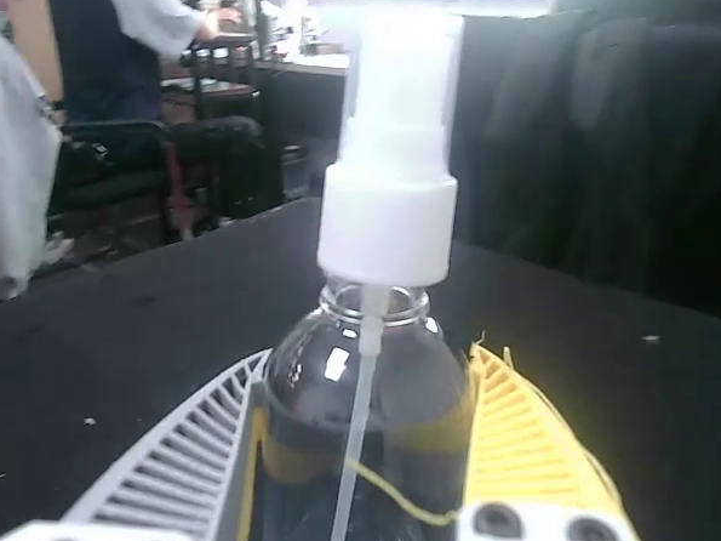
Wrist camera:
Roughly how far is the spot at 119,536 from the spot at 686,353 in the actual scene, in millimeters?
363 millimeters
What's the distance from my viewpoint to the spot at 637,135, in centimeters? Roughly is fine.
47 centimeters
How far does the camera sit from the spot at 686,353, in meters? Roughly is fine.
0.35 meters
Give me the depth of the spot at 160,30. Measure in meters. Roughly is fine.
1.42 meters
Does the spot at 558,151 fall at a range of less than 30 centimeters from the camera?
no
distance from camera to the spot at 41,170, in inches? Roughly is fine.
48 inches
